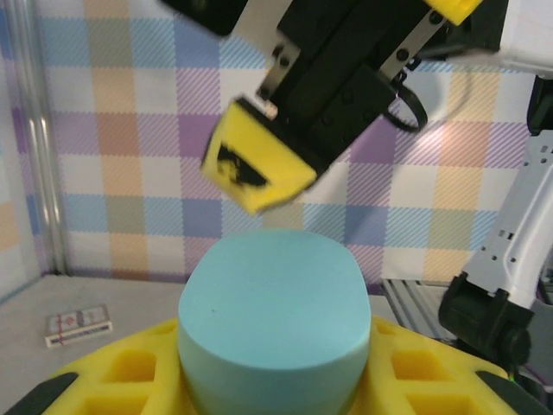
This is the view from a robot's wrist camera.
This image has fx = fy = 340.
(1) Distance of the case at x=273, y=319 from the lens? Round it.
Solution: I'd estimate 6 cm.
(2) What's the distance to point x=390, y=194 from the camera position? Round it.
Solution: The camera is 70 cm from point x=390, y=194.
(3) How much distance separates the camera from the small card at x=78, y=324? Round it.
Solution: Roughly 52 cm.
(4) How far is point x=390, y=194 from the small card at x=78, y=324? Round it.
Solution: About 61 cm, straight-line.
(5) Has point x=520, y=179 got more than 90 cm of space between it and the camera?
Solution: no
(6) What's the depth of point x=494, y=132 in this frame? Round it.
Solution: It's 65 cm away.
